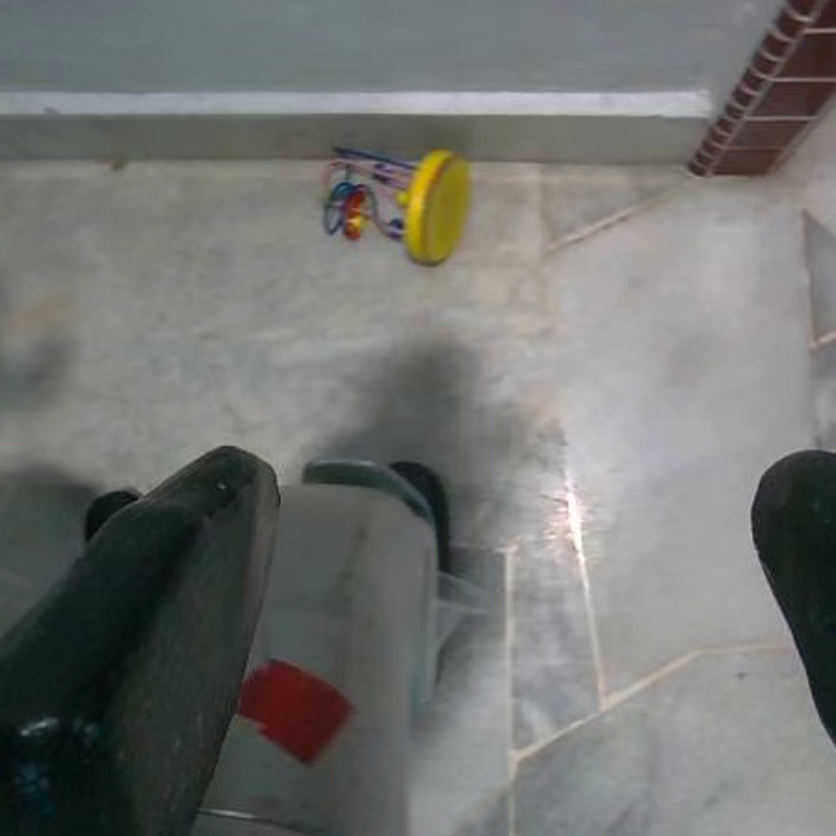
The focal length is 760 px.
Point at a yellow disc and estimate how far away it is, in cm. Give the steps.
Pixel: (439, 194)
Endpoints: (428, 262), (446, 150)
Apparent size = √((446 - 428)² + (262 - 150)²) = 113 px
Physical size ≈ 8.6 cm
Depth = focal length · physical size / apparent size = 760 · 8.6 / 113 = 57.8 cm
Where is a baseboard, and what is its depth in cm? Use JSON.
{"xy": [567, 129], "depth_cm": 58.1}
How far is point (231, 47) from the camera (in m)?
0.507
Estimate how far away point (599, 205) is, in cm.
63.5
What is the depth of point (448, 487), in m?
0.637
